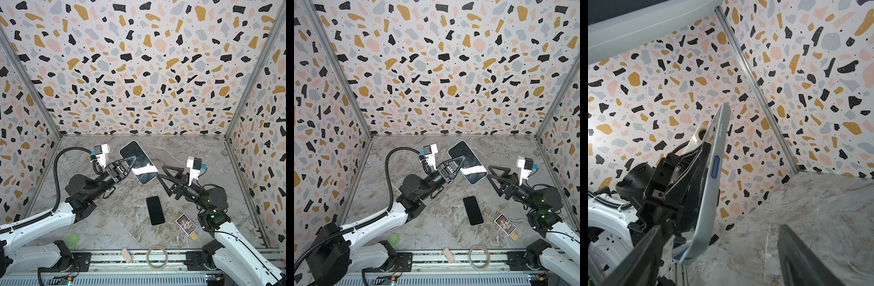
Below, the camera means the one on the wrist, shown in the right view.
How far must the jaws travel forward to reach the level of the blue button at (715, 168) in centimetres?
=> Close to 4.1 cm.
How far should you strafe to line up with the blue button at (715, 168) in centimetres?
=> Should be 0.5 cm left.
